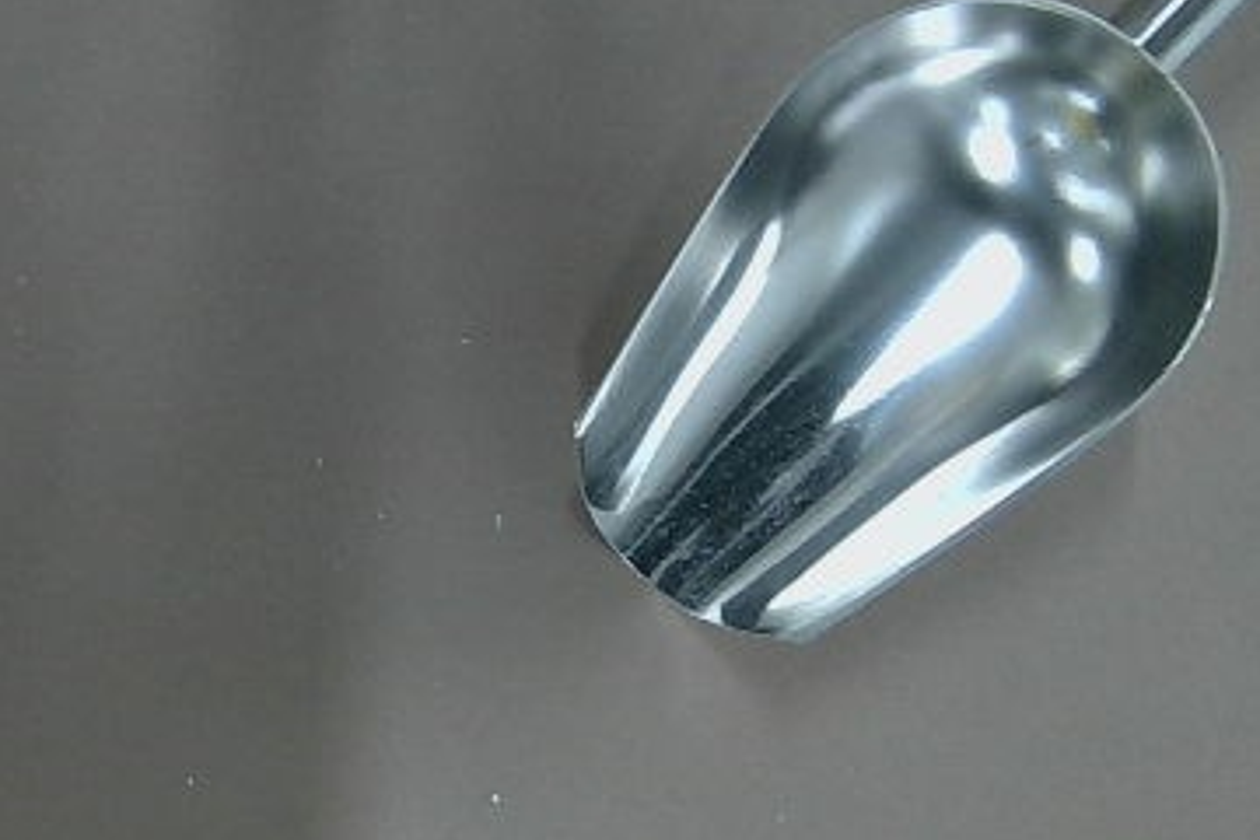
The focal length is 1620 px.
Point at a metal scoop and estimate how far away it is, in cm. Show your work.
Pixel: (911, 309)
Endpoints: (931, 5), (1213, 287)
Apparent span = sqrt((1213 - 931)^2 + (287 - 5)^2) = 399 px
Real span ≈ 8.1 cm
Depth = focal length * real span / apparent span = 1620 * 8.1 / 399 = 32.9 cm
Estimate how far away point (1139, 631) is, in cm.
36.7
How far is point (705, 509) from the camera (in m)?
0.358
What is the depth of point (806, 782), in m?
0.369
